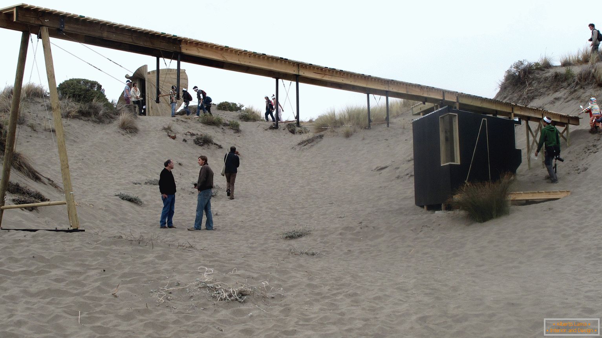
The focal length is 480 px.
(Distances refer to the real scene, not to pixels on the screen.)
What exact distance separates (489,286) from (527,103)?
1673 cm

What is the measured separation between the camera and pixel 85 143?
20.0 meters

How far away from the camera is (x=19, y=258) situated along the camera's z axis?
284 inches

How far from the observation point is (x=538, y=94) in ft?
71.7

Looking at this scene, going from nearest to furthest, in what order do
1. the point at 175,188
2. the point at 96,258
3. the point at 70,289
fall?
1. the point at 70,289
2. the point at 96,258
3. the point at 175,188

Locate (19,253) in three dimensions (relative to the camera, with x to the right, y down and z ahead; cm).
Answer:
(-433, 130, 745)

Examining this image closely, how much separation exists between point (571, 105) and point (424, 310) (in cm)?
1581

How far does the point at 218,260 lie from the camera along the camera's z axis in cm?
861

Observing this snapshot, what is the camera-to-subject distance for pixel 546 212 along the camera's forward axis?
1101 cm

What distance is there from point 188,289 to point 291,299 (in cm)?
150

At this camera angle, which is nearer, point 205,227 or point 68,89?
point 205,227

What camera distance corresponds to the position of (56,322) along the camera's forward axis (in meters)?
5.46

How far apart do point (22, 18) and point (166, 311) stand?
6.58 meters

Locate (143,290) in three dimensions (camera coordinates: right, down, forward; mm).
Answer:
(-2204, 1694, 6762)

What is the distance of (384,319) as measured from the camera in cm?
646

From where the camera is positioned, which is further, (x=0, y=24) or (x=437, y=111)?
(x=437, y=111)

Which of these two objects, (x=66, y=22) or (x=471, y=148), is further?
(x=471, y=148)

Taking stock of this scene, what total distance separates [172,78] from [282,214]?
14.8 meters

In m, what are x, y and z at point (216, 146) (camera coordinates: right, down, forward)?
(-4.23, -1.12, 24.17)

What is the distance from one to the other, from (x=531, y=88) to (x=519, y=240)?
14.9 m

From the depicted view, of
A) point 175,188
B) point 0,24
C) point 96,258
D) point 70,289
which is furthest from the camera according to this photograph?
point 175,188

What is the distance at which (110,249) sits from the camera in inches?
323

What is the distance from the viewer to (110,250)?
26.9 feet
